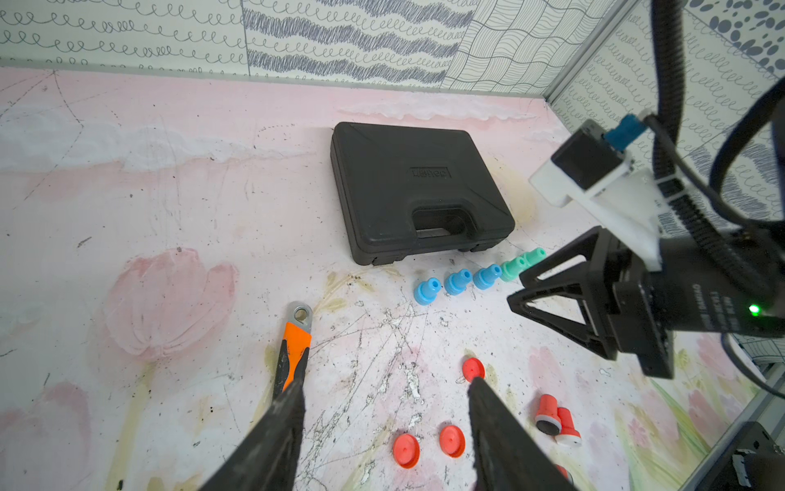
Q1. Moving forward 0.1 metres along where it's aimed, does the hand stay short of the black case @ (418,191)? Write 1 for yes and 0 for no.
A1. 1

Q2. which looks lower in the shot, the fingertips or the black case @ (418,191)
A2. the fingertips

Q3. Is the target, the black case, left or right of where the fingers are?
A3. right

